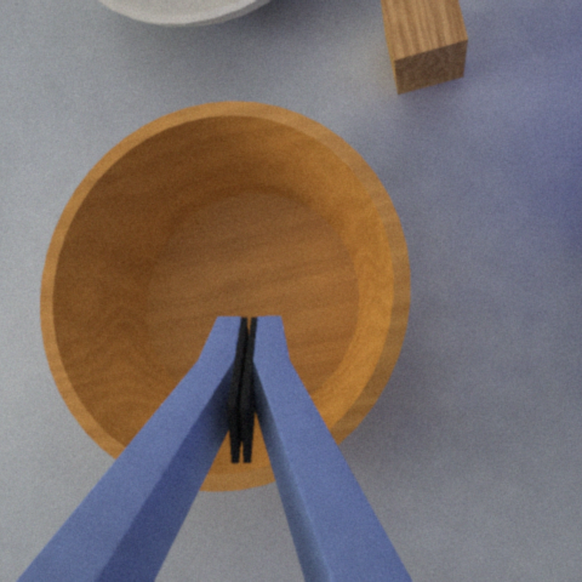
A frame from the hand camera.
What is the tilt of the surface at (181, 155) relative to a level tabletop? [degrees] 70
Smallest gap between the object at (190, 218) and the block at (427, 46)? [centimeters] 3.5
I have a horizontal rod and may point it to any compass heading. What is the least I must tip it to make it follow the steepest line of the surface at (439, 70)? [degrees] 90
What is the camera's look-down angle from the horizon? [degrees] 74
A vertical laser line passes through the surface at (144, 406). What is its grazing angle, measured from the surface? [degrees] 22
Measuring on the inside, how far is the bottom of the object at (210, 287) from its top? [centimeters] 3.5
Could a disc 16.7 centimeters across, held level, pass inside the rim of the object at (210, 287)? No
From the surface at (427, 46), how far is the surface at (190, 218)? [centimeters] 9.9
